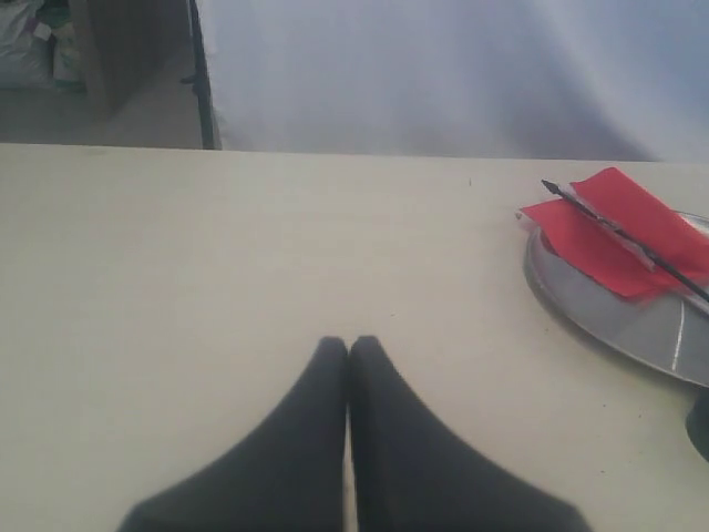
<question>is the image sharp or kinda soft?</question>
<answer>It's a bit soft and hazy overall, but the main shapes are still easy to make out.</answer>
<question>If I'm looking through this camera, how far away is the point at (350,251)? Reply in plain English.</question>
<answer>Relative to the camera, the point at (350,251) sits at a depth of 481 mm.</answer>
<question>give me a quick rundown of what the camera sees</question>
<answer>A pale tabletop fills most of the view, with the dark gripper fingers at the bottom center. On the right, a round gray plate or tray holds a folded red item with a thin dark stick-like object lying across it, and part of a dark object shows at the right edge below it. Behind the table there's a whitish sheet or backdrop, with some bags in the top left corner.</answer>
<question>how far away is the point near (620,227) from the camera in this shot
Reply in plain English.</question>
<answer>The point near (620,227) is at a depth of 499 mm.</answer>
